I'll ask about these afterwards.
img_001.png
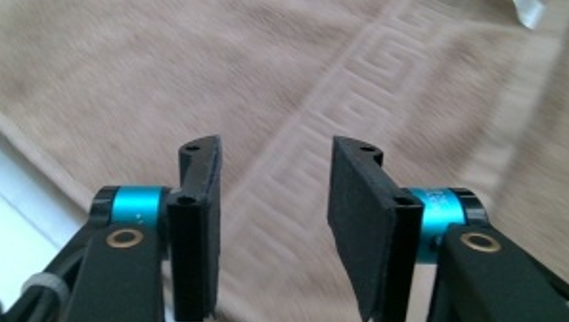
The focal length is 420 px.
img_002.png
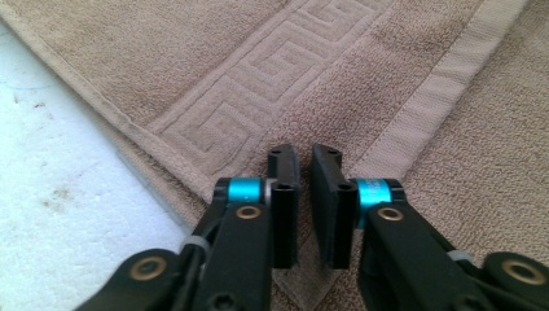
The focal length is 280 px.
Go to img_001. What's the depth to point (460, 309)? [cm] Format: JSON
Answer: {"estimate_cm": 6.8}
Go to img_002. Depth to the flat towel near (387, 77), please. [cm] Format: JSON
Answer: {"estimate_cm": 13.0}
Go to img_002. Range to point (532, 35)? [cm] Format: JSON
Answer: {"estimate_cm": 14.9}
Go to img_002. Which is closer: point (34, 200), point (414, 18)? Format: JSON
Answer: {"estimate": "point (34, 200)"}
